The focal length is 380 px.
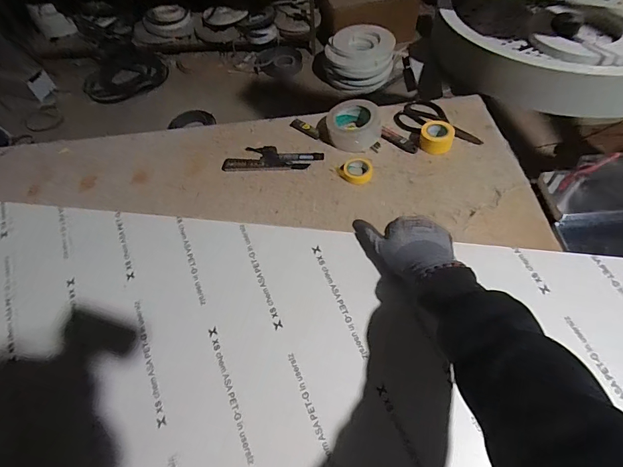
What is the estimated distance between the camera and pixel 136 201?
0.766 metres

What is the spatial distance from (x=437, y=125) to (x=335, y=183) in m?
0.248

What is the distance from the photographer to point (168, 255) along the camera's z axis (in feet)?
1.863

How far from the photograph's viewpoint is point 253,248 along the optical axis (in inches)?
22.27

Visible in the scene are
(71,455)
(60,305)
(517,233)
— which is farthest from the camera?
(517,233)

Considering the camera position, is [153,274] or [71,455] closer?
[71,455]

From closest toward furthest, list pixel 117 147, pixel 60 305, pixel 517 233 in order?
pixel 60 305, pixel 517 233, pixel 117 147

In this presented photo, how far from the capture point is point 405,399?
0.467 m

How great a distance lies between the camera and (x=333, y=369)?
19.18 inches

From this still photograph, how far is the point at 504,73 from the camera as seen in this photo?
0.976m

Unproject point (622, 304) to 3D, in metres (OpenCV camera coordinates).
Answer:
(0.417, 0.095, 0.506)

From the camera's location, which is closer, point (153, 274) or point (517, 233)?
point (153, 274)

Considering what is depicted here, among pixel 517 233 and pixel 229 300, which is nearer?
pixel 229 300

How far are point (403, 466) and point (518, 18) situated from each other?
3.785ft

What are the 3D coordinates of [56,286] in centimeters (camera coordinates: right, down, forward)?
(-37.5, 7.8, 55.4)

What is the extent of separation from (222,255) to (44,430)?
307 mm

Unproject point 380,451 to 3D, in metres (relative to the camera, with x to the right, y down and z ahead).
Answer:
(0.082, 0.259, 0.447)

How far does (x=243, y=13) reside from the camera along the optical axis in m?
2.555

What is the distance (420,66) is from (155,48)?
2.135 m

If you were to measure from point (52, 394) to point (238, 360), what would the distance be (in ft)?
0.804

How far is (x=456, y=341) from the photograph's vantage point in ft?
1.172

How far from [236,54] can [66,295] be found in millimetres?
2435

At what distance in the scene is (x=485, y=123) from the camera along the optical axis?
32.23 inches
